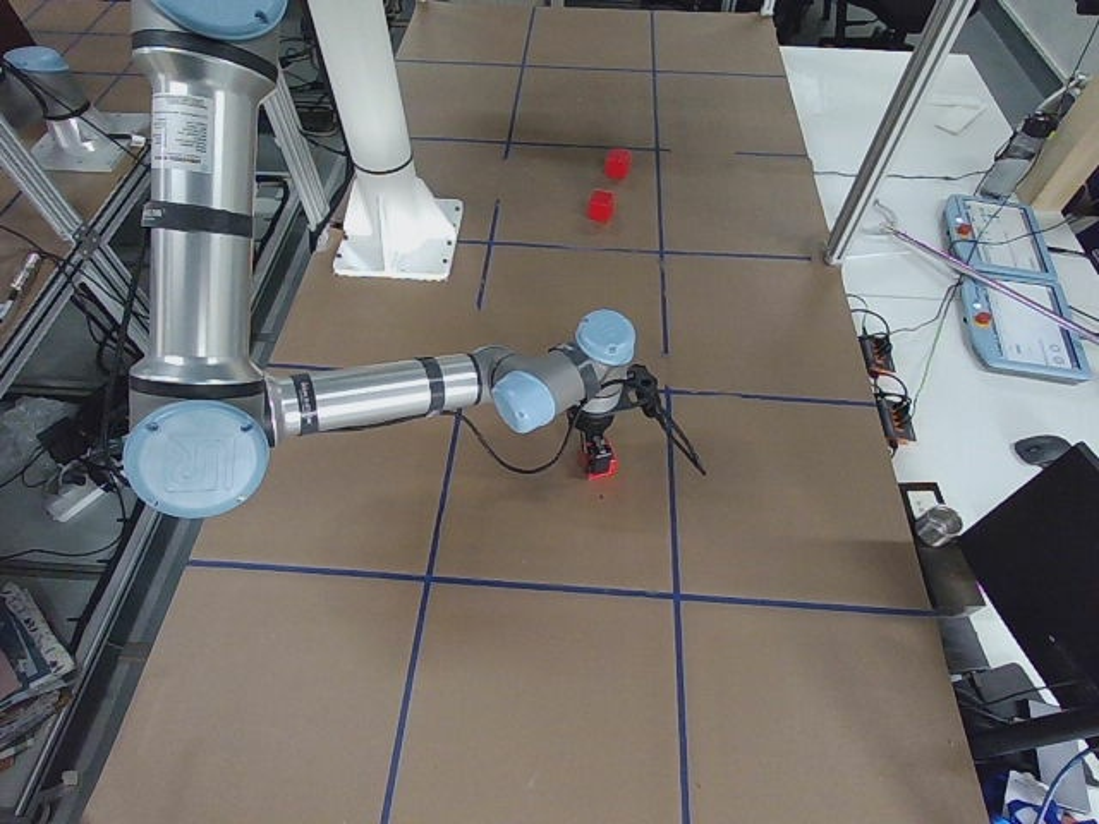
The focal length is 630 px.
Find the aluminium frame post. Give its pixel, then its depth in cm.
(941, 26), 102.0 cm
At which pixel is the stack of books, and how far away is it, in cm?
(47, 675), 154.4 cm
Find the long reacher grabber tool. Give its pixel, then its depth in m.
(928, 248), 1.617 m
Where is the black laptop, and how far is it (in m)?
(1036, 555), 0.857 m
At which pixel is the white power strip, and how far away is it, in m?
(74, 491), 1.876 m
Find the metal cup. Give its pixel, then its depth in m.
(936, 526), 1.085 m
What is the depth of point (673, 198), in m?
1.575
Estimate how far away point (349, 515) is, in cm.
108.8
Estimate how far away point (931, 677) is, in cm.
93.8
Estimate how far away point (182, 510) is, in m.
0.581
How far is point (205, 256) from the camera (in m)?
0.567
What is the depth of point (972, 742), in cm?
89.4
